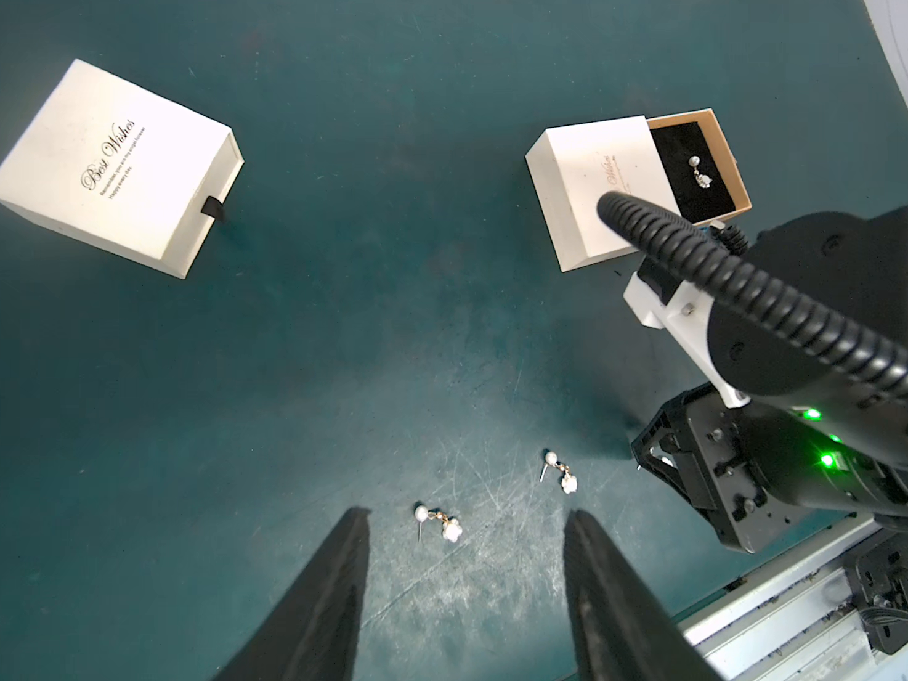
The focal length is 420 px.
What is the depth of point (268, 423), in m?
0.236
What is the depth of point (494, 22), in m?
0.342
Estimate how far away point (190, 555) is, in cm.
21.4
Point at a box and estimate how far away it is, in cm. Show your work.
Location: (114, 166)
Opposite edges: (84, 241), (151, 93)
Apparent size = √((151 - 84)² + (241 - 93)²) = 162 px
Physical size ≈ 8.1 cm
Distance = focal length × physical size / apparent size = 420 × 8.1 / 162 = 21.0 cm
